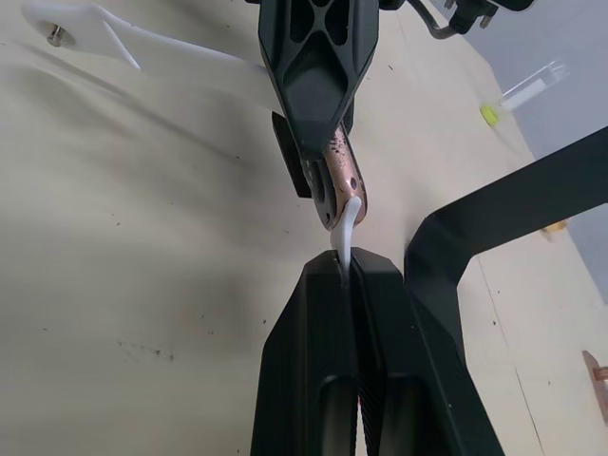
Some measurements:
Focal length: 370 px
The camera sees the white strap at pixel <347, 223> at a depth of 86 mm.
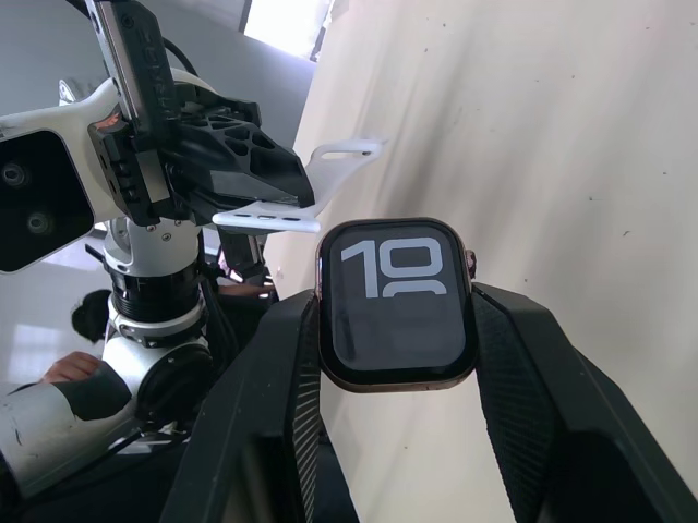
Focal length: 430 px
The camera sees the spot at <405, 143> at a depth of 313 mm.
